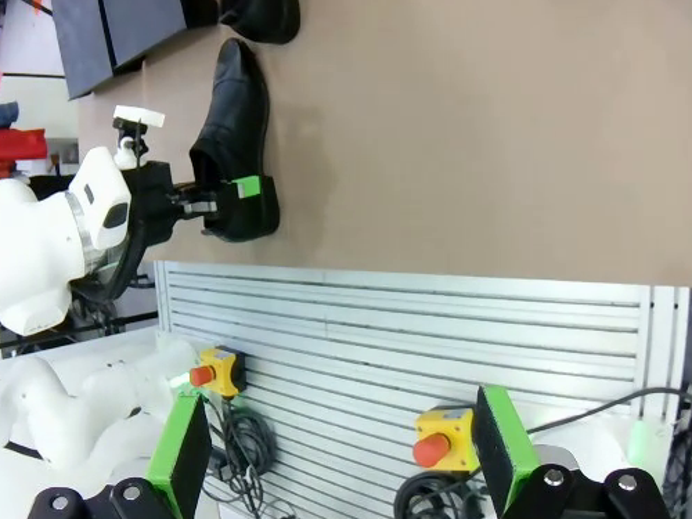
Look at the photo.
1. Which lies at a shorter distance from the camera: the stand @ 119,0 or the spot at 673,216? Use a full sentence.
Between the stand @ 119,0 and the spot at 673,216, the one closer to the camera is the spot at 673,216.
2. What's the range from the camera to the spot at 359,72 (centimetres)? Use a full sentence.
The estimated depth of the spot at 359,72 from the camera is 54 centimetres.
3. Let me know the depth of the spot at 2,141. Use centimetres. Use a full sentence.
In camera coordinates, the spot at 2,141 has a depth of 163 centimetres.
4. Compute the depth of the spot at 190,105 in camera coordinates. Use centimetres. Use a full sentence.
Relative to the camera, the spot at 190,105 sits at a depth of 74 centimetres.
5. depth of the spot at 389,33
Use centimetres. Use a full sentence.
The spot at 389,33 appears at a camera distance of 51 centimetres.
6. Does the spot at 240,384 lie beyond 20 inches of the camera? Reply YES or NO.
YES
